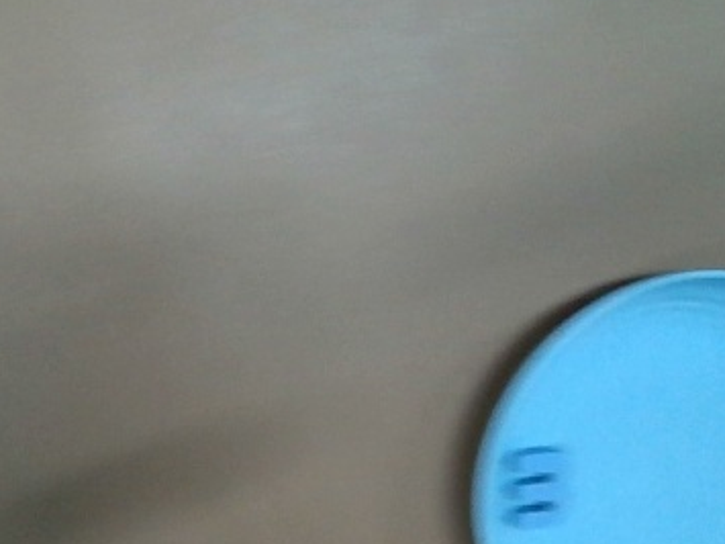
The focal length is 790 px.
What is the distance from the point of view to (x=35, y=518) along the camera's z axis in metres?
0.33

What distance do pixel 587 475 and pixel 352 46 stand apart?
0.22 metres

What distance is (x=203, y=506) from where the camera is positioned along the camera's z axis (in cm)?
34.5

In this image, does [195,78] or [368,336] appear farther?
[368,336]

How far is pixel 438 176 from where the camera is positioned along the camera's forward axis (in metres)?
0.35

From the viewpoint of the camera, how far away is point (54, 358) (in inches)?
12.66

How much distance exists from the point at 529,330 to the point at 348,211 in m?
0.10

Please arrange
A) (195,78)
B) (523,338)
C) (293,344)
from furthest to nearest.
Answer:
1. (523,338)
2. (293,344)
3. (195,78)

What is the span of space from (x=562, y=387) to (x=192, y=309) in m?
0.17

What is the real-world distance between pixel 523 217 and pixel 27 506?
253mm

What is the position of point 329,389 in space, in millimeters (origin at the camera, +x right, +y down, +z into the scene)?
(-15, 52, 351)

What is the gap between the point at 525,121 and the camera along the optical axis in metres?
0.36

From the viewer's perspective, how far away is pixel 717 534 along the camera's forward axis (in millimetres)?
401

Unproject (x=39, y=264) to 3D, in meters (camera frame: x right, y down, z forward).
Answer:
(-0.134, -0.003, 0.316)

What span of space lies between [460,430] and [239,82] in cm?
18.3

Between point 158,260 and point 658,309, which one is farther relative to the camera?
point 658,309

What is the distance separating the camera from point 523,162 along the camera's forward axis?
35.9cm

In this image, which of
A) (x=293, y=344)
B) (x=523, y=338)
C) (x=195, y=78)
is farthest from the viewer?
(x=523, y=338)

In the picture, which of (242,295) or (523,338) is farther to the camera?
(523,338)

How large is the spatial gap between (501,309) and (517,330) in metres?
0.01

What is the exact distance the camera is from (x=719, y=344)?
388 millimetres

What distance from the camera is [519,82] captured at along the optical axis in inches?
13.93

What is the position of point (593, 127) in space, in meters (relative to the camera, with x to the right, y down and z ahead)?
(0.100, -0.063, 0.364)
